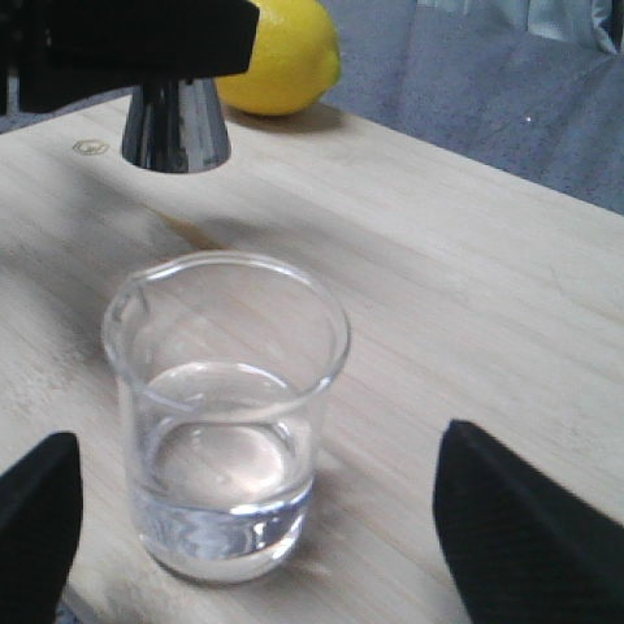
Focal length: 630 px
Operator question: how far should I jog the arm left/right and up/down to center on the lemon in m? A rough figure will do. Answer in a sentence.
0.02 m right and 0.07 m up should do it.
How far forward, along the gripper's axis, is the lemon from the tips of the jaws in m? A rough figure will do. Tell me briefly.
Close to 0.24 m.
